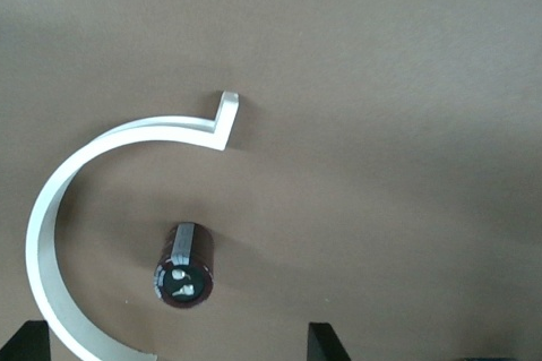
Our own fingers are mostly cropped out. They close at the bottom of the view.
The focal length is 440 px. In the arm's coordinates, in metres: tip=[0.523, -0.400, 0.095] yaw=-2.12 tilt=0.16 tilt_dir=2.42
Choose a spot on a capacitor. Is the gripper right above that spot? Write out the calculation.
Capacitor: pixel (186, 265)
Where the gripper would land: (187, 281)
Gap right in the picture ≈ 0.000 m
Gap up in the picture ≈ 0.009 m
Picture right, in the arm's axes = (cos(yaw), sin(yaw)) = (cos(-2.12), sin(-2.12)) = (-0.522, -0.853)
Picture up, in the arm's axes = (-sin(yaw), cos(yaw)) = (0.853, -0.522)
Move = gap right × picture right + gap up × picture up = 0.000 × (-0.522, -0.853) + 0.009 × (0.853, -0.522) = (0.008, -0.005) m
Goal = tip + move = (0.523, -0.400) + (0.008, -0.005) = (0.531, -0.405) m
Distance to move = √(0.008² + (-0.005)²) = 0.009 m
Lined up (within 0.02 m)? 0.009 < 0.02, so yes
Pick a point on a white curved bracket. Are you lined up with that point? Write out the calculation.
White curved bracket: pixel (42, 249)
Where the gripper would land: (187, 281)
Gap right in the picture ≈ -0.083 m
Gap up in the picture ≈ 0.005 m
Picture right, in the arm's axes = (cos(yaw), sin(yaw)) = (cos(-2.12), sin(-2.12)) = (-0.522, -0.853)
Picture up, in the arm's axes = (-sin(yaw), cos(yaw)) = (0.853, -0.522)
Move = gap right × picture right + gap up × picture up = -0.083 × (-0.522, -0.853) + 0.005 × (0.853, -0.522) = (0.048, 0.068) m
Goal = tip + move = (0.523, -0.400) + (0.048, 0.068) = (0.571, -0.332) m
Distance to move = √(0.048² + 0.068²) = 0.083 m
Lined up (within 0.02 m)? 0.083 ≥ 0.02, so no
